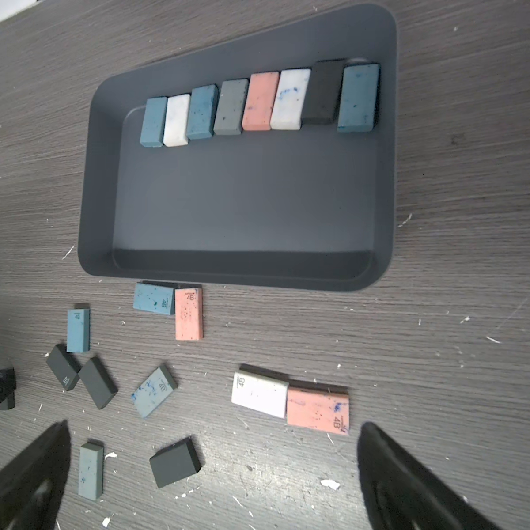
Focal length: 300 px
**Question:** Looking from the camera, should the label 'the white eraser at column 258, row 392 is on the left of the blue eraser at column 358, row 98' be rejected?
**Answer:** no

**Question:** If a cloth were dragged sideways across the view toward the right, which would be the final one it met, the blue eraser at column 358, row 98 or the pink eraser at column 264, row 81?
**Answer:** the blue eraser

